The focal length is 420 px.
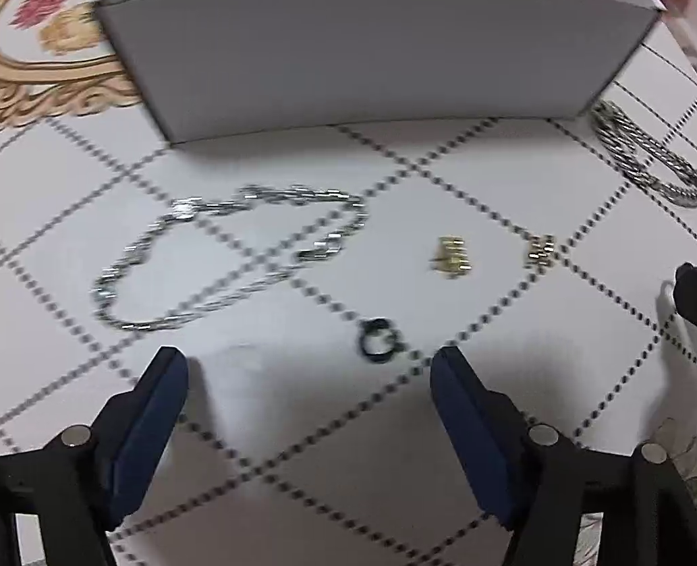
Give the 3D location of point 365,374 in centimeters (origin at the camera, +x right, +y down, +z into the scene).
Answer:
(0.6, 2.9, 12.7)

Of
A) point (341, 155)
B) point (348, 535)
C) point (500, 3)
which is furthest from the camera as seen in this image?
point (341, 155)

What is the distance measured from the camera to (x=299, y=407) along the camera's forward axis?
0.406 ft

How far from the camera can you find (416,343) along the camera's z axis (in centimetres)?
13.1

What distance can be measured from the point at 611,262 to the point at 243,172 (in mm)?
147

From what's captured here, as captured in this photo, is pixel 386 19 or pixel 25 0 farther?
pixel 25 0

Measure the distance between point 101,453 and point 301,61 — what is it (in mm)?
114

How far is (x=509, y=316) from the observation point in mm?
135

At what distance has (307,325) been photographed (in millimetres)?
129

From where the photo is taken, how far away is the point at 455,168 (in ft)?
0.477

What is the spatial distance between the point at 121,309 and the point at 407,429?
102 millimetres

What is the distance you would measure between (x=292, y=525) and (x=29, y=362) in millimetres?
109

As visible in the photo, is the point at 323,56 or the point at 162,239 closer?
the point at 323,56

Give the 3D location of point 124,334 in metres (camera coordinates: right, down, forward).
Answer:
(-0.074, 0.019, 0.123)

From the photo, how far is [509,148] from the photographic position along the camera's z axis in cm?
15.0

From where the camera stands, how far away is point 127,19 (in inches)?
3.05

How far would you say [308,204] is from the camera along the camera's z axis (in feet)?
0.453

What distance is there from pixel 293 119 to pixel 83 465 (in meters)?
0.125

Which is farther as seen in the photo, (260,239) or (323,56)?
(260,239)

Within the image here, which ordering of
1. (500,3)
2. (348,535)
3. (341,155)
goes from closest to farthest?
1. (500,3)
2. (348,535)
3. (341,155)

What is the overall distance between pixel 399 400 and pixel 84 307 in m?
0.111

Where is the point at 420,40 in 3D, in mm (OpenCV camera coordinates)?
(23, -70, 105)

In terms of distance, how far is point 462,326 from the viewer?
0.133 meters
